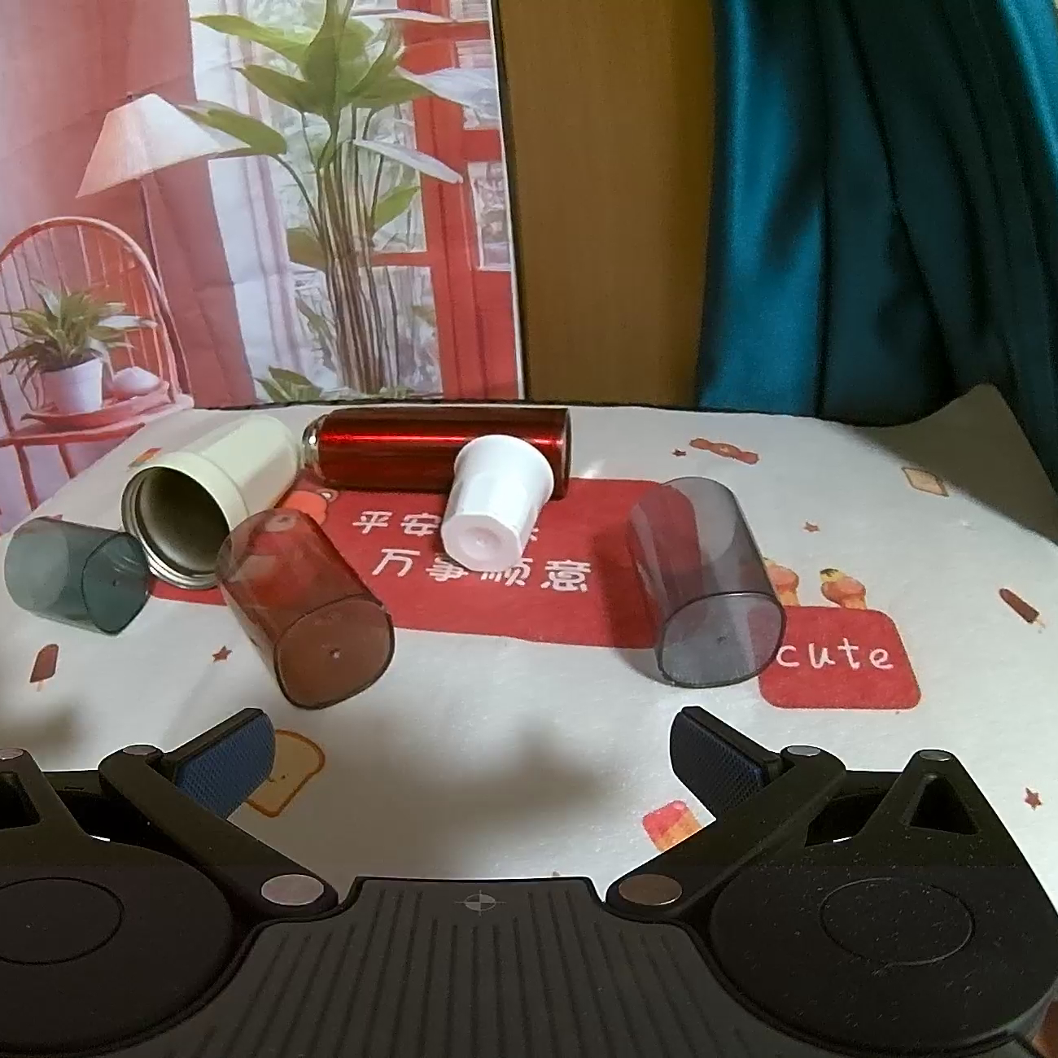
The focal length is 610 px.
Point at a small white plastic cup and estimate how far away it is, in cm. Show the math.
Position in the image: (503, 483)
Endpoints: (462, 565), (521, 440)
Apparent size = √((521 − 462)² + (565 − 440)²) = 138 px
True size ≈ 8.4 cm
Distance = focal length × true size / apparent size = 610 × 8.4 / 138 = 37.1 cm
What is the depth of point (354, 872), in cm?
21.4
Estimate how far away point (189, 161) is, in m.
0.589
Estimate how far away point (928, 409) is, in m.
0.463
